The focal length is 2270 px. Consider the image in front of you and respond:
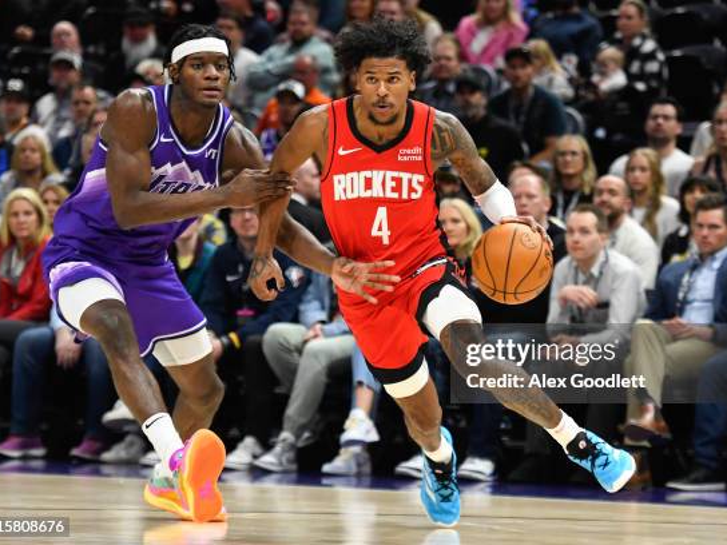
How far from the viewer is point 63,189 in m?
15.4

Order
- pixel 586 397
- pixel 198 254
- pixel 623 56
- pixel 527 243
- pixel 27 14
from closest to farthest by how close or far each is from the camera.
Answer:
1. pixel 527 243
2. pixel 586 397
3. pixel 198 254
4. pixel 623 56
5. pixel 27 14

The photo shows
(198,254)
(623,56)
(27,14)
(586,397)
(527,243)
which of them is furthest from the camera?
(27,14)

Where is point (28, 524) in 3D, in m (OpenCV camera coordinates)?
(-1.26, 0.95, 8.57)

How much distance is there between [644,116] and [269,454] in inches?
198

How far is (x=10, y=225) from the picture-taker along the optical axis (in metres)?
14.7

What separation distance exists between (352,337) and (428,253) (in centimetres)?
430

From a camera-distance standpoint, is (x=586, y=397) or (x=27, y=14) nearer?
(x=586, y=397)

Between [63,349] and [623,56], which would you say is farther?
[623,56]

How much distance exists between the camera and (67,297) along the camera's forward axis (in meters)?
9.21

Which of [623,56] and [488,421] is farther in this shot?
[623,56]

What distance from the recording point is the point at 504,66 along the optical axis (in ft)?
59.1

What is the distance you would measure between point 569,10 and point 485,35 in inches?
29.3

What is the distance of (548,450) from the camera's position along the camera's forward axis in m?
12.7

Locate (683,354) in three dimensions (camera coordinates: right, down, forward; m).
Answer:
(1.74, 0.45, 12.34)

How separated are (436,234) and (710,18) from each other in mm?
10337

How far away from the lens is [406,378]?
924 cm

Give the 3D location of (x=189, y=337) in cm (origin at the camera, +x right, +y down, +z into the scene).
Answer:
(-75, 28, 975)

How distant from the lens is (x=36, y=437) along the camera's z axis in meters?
14.3

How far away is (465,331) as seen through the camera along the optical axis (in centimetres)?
875

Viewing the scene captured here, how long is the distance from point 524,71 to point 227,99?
3.29 metres

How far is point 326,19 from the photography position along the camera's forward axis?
2068cm

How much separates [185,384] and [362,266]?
148cm
